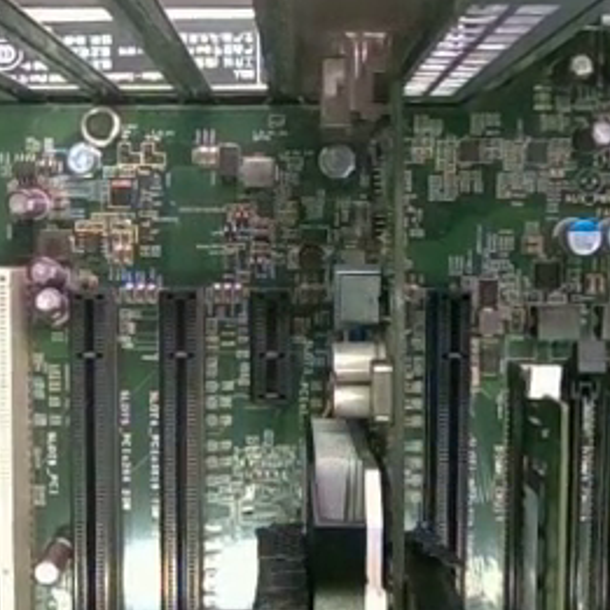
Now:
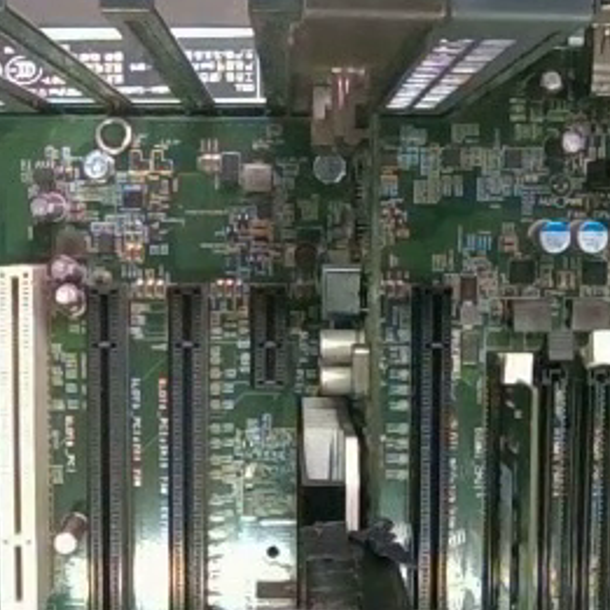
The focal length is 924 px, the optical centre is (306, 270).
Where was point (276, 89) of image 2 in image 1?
[279, 75]
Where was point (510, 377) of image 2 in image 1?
[536, 391]
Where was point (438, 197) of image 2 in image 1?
[455, 194]
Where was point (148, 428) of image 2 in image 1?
[138, 446]
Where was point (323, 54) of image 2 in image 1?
[336, 15]
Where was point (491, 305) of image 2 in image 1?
[513, 311]
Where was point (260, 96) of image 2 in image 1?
[261, 83]
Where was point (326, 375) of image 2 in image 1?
[340, 393]
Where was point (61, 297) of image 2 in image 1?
[43, 303]
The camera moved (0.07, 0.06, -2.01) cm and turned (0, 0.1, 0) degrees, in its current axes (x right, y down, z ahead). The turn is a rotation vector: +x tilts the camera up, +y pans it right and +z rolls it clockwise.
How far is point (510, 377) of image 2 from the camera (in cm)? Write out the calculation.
Match in image 1: (536, 391)
Lens distortion: small
Without the rotation = (536, 391) rotated by (0, -0.1, 0) degrees = (534, 391)
Parallax in x = 534 − 510 = 24 px
Pixels from centre = 534 − 306 = 228 px
Depth = (focal length × move right − pixels from centre × move ahead) / parallax = (924 × 0.07 − 228 × (-2.01)) / 24 = (64.68 − (-458.28)) / 24 = 522.96 / 24 = 21.8 cm
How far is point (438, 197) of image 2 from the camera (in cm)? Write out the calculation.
Match in image 1: (455, 194)
Lens distortion: small
Without the rotation = (455, 194) rotated by (0, -0.1, 0) degrees = (453, 194)
Parallax in x = 453 − 438 = 15 px
Pixels from centre = 453 − 306 = 147 px
Depth = (focal length × move right − pixels from centre × move ahead) / parallax = (924 × 0.07 − 147 × (-2.01)) / 15 = (64.68 − (-295.47)) / 15 = 360.15 / 15 = 24.0 cm
